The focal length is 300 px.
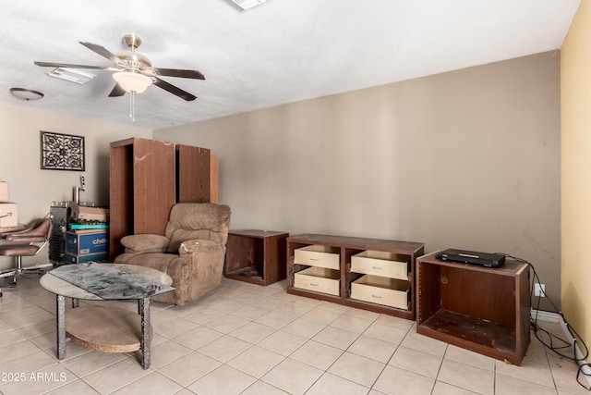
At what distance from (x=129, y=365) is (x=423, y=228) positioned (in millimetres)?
2762

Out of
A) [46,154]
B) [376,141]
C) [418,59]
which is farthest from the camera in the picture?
[46,154]

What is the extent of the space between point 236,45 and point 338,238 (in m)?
2.15

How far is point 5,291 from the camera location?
330cm

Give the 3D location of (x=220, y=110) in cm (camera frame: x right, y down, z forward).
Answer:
(-111, -128, 438)

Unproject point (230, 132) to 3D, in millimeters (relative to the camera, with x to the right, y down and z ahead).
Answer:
(-1006, -999, 4602)

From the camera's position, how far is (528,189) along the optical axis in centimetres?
259

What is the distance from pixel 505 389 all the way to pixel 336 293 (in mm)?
1570

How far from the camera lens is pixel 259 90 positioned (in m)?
3.50

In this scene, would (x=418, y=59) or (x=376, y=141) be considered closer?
(x=418, y=59)

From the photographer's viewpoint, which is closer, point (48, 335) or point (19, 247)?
point (48, 335)

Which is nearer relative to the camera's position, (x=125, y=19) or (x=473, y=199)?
(x=125, y=19)

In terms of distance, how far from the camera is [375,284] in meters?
3.05

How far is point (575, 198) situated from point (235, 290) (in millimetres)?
3135

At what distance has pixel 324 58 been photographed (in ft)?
8.73

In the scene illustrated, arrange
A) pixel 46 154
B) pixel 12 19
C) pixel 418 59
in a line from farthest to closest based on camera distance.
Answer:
pixel 46 154 → pixel 418 59 → pixel 12 19

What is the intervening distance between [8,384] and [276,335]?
63.6 inches

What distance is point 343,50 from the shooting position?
2514 millimetres

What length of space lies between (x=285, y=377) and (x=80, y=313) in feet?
5.48

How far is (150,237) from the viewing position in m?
3.38

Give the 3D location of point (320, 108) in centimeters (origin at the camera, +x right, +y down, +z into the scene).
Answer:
(32, -111, 373)

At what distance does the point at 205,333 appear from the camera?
7.68 ft

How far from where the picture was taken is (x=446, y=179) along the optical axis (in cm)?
296
